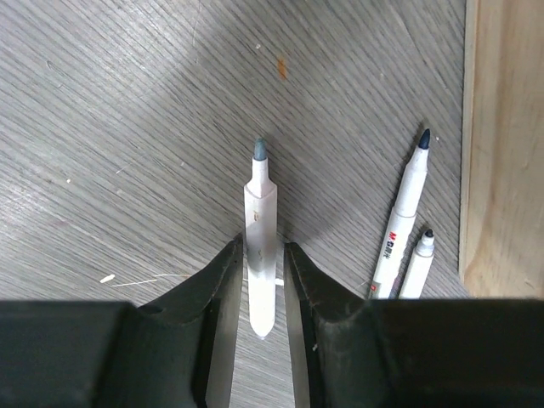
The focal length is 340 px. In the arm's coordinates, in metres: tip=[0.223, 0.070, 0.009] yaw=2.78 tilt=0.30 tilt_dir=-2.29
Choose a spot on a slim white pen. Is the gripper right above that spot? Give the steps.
Slim white pen: at (259, 191)
Going straight down, the gripper lands at: (262, 247)
Error right in the image: about -0.002 m
Error up in the image: about 0.033 m
Image right, in the arm's axes = (cos(yaw), sin(yaw)) = (cos(2.78), sin(2.78)) = (-0.935, 0.354)
Image up, in the arm's axes = (-sin(yaw), cos(yaw)) = (-0.354, -0.935)
Move = error right * image right + error up * image up = -0.002 * (-0.935, 0.354) + 0.033 * (-0.354, -0.935) = (-0.010, -0.032) m
Goal = tip + move = (0.223, 0.070) + (-0.010, -0.032) = (0.213, 0.038) m
Length of the move = sqrt((-0.010)^2 + (-0.032)^2) = 0.034 m
Lined up (within 0.02 m)? 0.034 >= 0.02, so no
